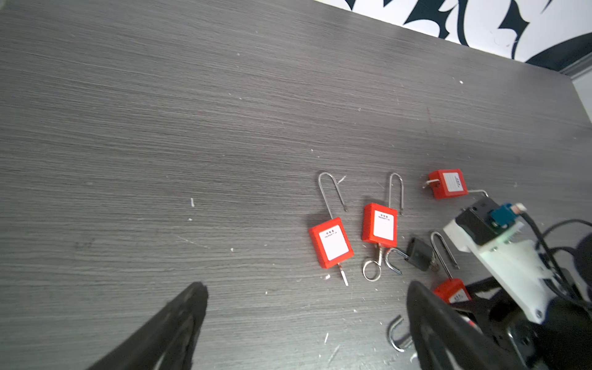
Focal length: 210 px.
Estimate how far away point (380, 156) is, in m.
0.322
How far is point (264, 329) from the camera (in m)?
0.218
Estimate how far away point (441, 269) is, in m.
0.289
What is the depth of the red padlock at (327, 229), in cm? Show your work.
Physical size ≈ 4.2 cm
Endpoints: (309, 232), (343, 227)
Size in pixels = √((343 − 309)² + (232 − 227)²) = 34 px
Distance = focal length × physical size / size in pixels = 210 × 4.2 / 34 = 25.9 cm
